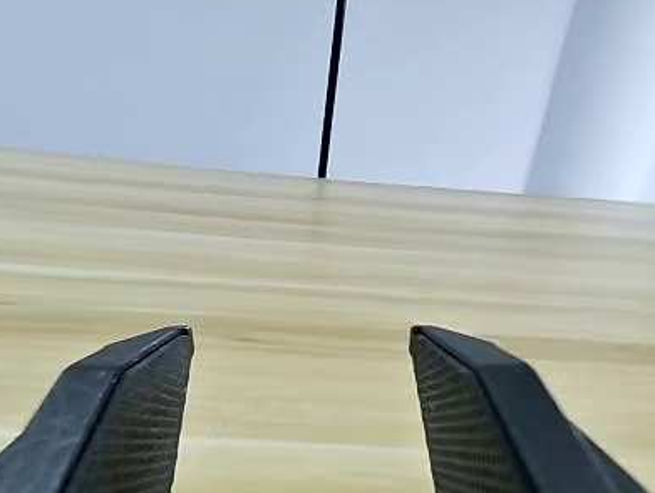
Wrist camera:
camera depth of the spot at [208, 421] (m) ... 0.25
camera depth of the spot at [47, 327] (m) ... 0.32
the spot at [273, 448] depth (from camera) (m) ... 0.23
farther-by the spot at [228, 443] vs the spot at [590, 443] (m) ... 0.17
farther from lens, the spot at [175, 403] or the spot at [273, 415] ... spot at [273, 415]
